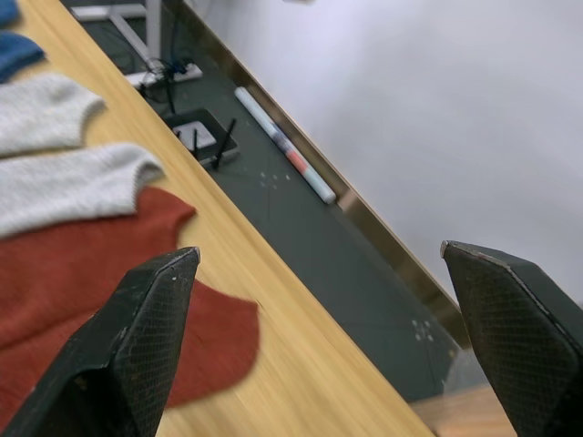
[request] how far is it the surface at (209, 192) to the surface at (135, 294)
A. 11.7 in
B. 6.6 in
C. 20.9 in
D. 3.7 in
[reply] A
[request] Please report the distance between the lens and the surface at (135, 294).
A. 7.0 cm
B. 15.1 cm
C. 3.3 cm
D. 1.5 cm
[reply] A
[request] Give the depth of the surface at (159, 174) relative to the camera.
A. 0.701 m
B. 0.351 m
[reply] B
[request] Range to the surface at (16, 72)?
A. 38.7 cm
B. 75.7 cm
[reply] A
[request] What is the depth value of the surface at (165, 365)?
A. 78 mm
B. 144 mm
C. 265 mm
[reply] A
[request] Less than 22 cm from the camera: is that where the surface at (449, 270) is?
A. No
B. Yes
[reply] B
